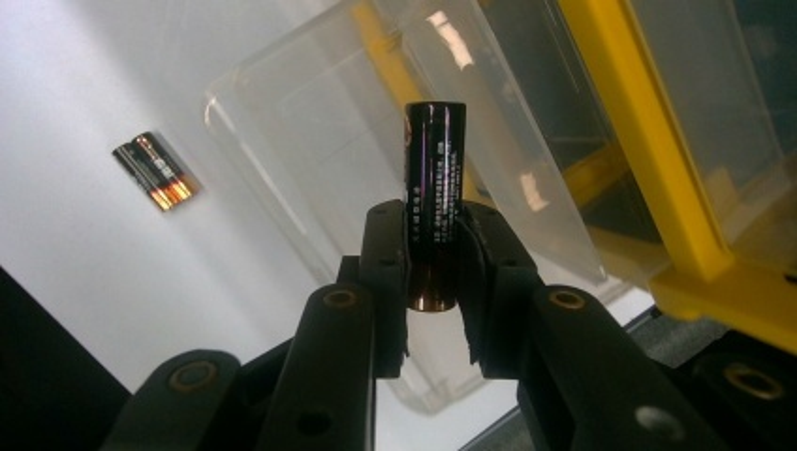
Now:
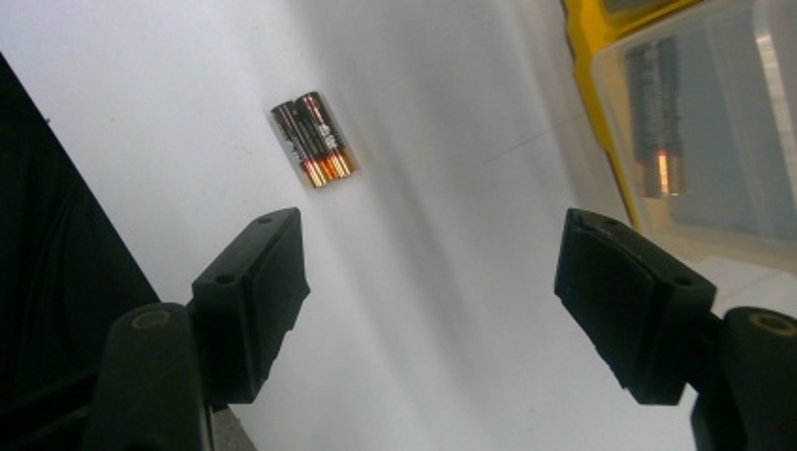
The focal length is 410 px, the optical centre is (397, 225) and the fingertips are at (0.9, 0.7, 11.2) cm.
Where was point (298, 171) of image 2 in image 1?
[148, 198]
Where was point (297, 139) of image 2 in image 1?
[140, 173]
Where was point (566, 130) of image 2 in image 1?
[381, 127]
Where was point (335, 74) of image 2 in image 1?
[167, 114]
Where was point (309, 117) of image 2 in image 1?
[145, 154]
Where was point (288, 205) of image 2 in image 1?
[148, 227]
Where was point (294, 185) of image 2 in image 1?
[148, 209]
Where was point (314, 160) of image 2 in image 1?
[158, 188]
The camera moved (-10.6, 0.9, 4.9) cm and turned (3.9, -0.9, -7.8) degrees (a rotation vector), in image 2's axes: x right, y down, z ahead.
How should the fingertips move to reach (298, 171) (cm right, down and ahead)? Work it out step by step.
In image 1: (148, 198)
Lens distortion: small
Without the rotation = (148, 198) rotated by (-3.9, 0.9, 7.8) degrees = (162, 193)
Parallax in x = 162 − 298 = -136 px
Pixels from centre = 162 − 397 = -235 px
Depth = (focal length × move right − pixels from centre × move ahead) ÷ parallax = (410 × (-10.6) − (-235) × 4.9) ÷ (-136) = (-4346 − (-1151.5)) ÷ (-136) = -3194.5 ÷ (-136) = 23.5 cm
Right of the camera = (x − centre x) × depth ÷ focal length = (298 − 397) × 23.5 ÷ 410 = -5.7 cm
Down from the camera = (y − centre y) × depth ÷ focal length = (171 − 225) × 23.5 ÷ 410 = -3.1 cm
From the fingertips = (right, down, depth) − fingertips = (-5.7, -3.1, 23.5) − (0.9, 0.7, 11.2) = (-6.6, -3.8, 12.3) cm
Is that point where the fingertips would close? no
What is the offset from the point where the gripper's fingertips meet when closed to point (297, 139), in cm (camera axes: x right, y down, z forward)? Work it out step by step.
In image 1: (140, 173)
Lens distortion: small
Without the rotation = (140, 173) rotated by (-3.9, 0.9, 7.8) degrees = (158, 168)
Parallax in x = 158 − 297 = -139 px
Pixels from centre = 158 − 397 = -239 px
Depth = (focal length × move right − pixels from centre × move ahead) ÷ parallax = (410 × (-10.6) − (-239) × 4.9) ÷ (-139) = (-4346 − (-1171.1)) ÷ (-139) = -3174.9 ÷ (-139) = 22.8 cm
Right of the camera = (x − centre x) × depth ÷ focal length = (297 − 397) × 22.8 ÷ 410 = -5.6 cm
Down from the camera = (y − centre y) × depth ÷ focal length = (139 − 225) × 22.8 ÷ 410 = -4.8 cm
From the fingertips = (right, down, depth) − fingertips = (-5.6, -4.8, 22.8) − (0.9, 0.7, 11.2) = (-6.5, -5.5, 11.6) cm
Is that point where the fingertips would close? no
